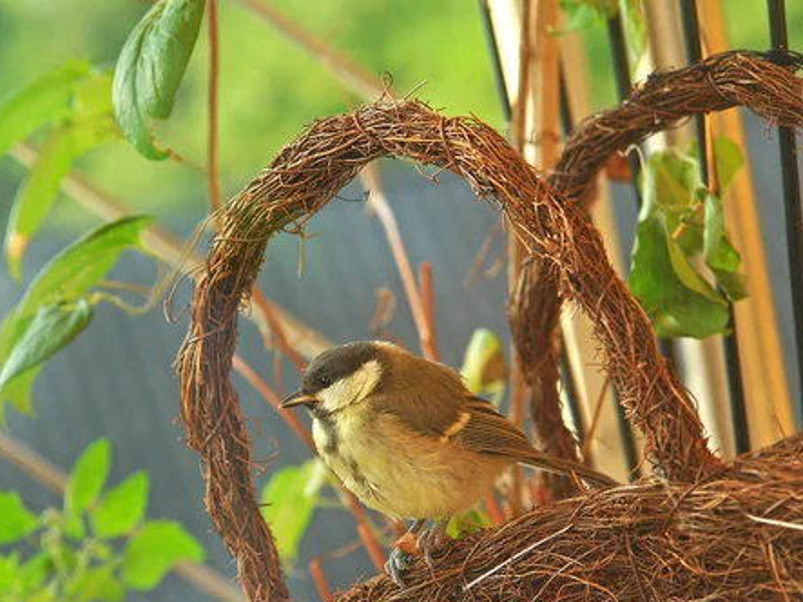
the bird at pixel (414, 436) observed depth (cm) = 63
